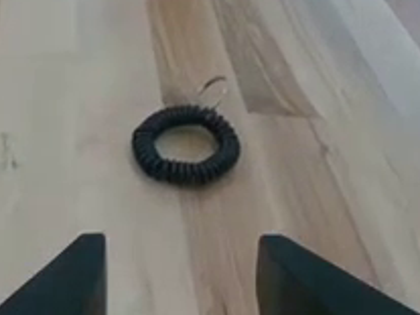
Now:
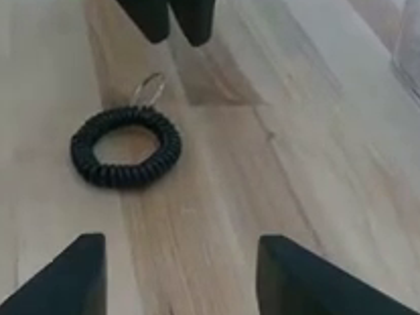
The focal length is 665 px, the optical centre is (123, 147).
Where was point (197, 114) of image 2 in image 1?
[255, 121]
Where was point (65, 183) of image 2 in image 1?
[126, 174]
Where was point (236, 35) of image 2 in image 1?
[293, 48]
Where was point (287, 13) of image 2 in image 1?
[344, 33]
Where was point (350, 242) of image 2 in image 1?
[399, 262]
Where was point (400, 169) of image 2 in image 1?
out of view
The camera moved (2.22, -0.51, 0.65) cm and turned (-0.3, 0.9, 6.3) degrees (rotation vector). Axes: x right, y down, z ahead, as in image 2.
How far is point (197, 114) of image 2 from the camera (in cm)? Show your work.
In image 1: (255, 121)
Lens distortion: small
Without the rotation = (255, 121) rotated by (0.3, -0.9, -6.3) degrees = (240, 104)
Shift in x = 240 - 197 = 43 px
Pixels from centre = 240 - 123 = 117 px
Depth = (focal length * move right - pixels from centre * move ahead) / shift = (665 * 2.22 - 117 * 0.65) / 43 = (1476.3 - 76.05) / 43 = 1400.25 / 43 = 32.6 cm
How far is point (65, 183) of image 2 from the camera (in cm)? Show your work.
In image 1: (126, 174)
Lens distortion: small
Without the rotation = (126, 174) rotated by (0.3, -0.9, -6.3) degrees = (118, 171)
Shift in x = 118 - 65 = 53 px
Pixels from centre = 118 - 123 = -5 px
Depth = (focal length * move right - pixels from centre * move ahead) / shift = (665 * 2.22 - (-5) * 0.65) / 53 = (1476.3 - (-3.25)) / 53 = 1479.55 / 53 = 27.9 cm
